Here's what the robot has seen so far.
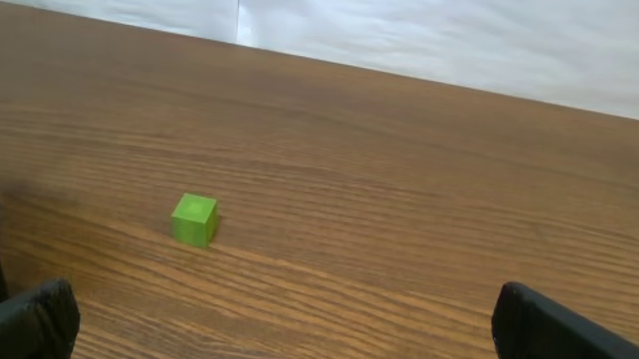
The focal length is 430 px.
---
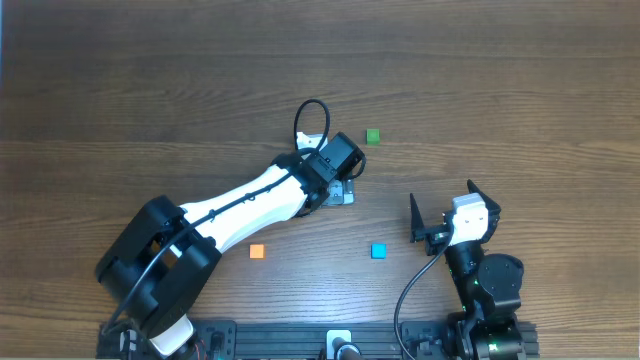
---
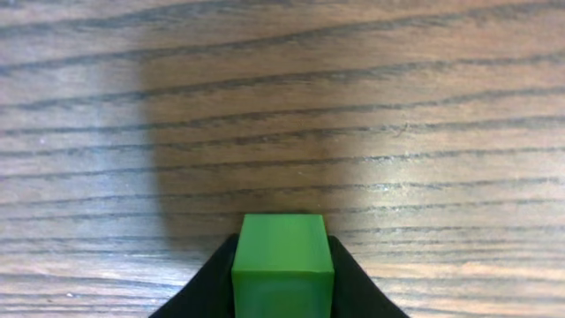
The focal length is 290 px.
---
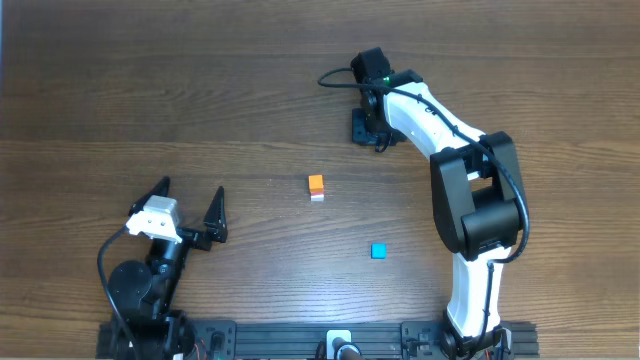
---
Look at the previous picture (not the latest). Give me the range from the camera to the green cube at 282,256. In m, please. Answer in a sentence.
From the lens, the green cube at 282,256 is about 0.080 metres away.

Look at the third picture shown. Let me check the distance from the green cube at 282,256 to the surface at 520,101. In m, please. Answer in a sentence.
The real-world distance between the green cube at 282,256 and the surface at 520,101 is approximately 0.087 metres.

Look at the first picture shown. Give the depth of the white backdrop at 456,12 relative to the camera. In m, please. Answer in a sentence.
In camera coordinates, the white backdrop at 456,12 has a depth of 0.566 metres.

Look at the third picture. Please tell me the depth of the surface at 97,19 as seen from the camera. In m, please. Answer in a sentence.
The camera is separated from the surface at 97,19 by 0.083 metres.

